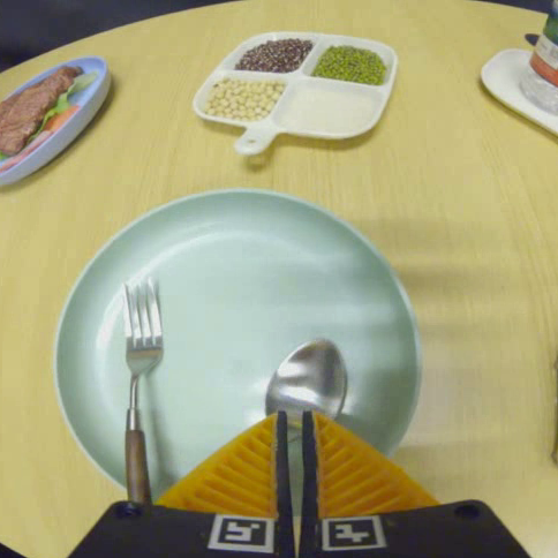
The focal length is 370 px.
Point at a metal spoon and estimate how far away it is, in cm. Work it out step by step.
Position in the image: (310, 379)
Endpoints: (271, 378), (346, 378)
Apparent size = 346 - 271 = 75 px
Actual size ≈ 3.9 cm
Depth = focal length * actual size / apparent size = 370 * 3.9 / 75 = 19.2 cm
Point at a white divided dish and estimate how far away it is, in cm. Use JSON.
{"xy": [325, 108], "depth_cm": 27.4}
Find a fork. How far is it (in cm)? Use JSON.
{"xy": [141, 299], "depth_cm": 21.4}
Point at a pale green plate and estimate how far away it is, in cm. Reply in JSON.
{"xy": [274, 279], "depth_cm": 21.4}
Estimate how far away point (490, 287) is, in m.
0.21
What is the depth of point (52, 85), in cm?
30.5
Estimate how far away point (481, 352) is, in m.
0.19
